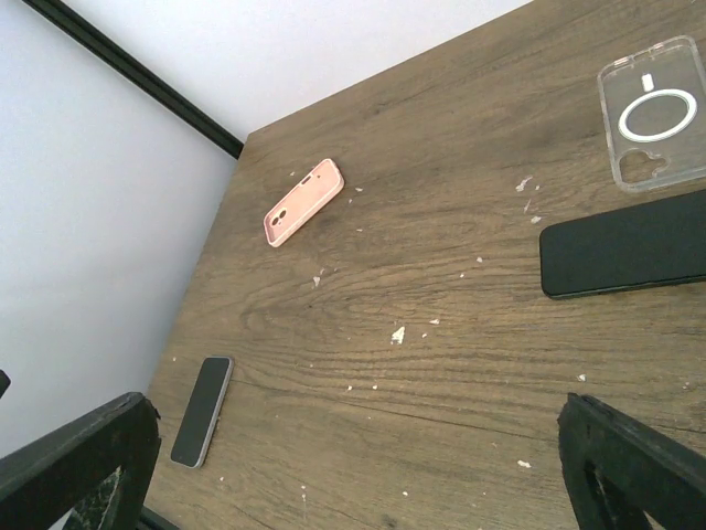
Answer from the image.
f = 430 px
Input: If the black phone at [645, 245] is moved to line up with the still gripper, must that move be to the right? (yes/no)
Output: No
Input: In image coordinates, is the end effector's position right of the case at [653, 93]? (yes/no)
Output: No
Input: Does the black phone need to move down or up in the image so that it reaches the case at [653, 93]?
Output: up
